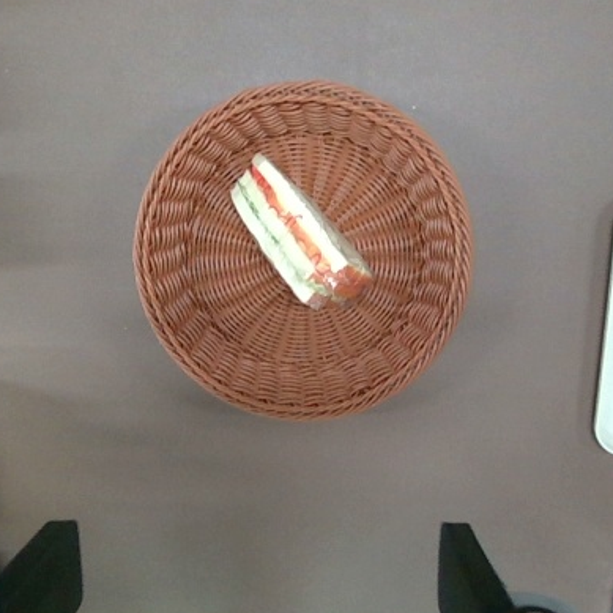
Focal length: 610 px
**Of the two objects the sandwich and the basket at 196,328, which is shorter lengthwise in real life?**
The sandwich.

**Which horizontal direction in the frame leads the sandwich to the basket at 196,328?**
Left.

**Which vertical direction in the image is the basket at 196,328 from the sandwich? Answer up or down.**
Down.

